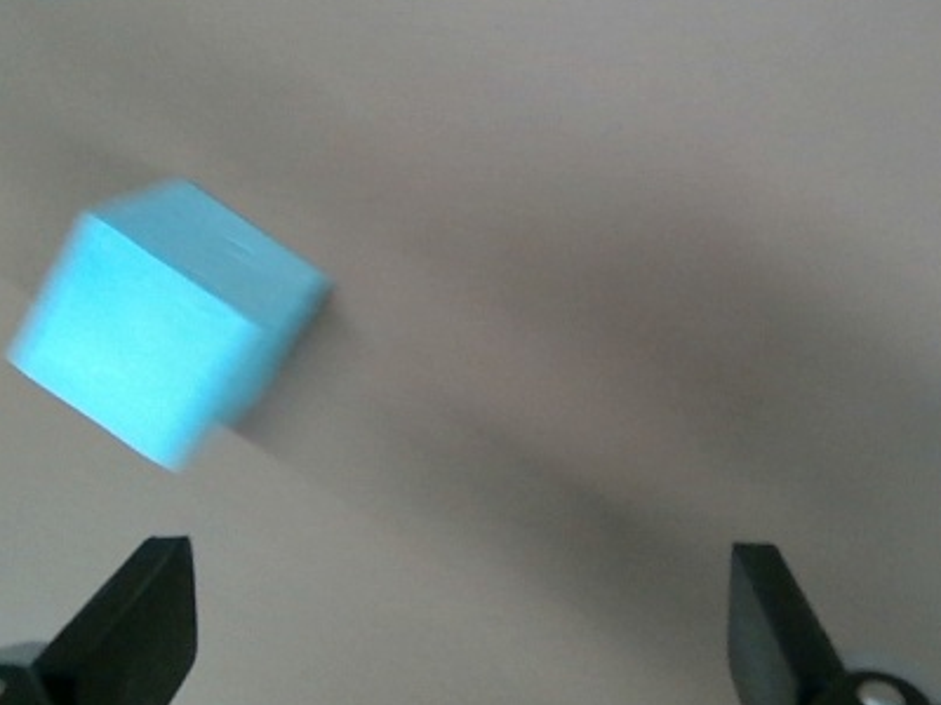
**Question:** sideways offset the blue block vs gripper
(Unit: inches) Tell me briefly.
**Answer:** About 3.8 inches left, I think.

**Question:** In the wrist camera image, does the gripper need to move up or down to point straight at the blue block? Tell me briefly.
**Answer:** Up from the camera's view.

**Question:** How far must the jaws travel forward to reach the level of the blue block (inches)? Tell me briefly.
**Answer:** I'd say 4.5 inches.

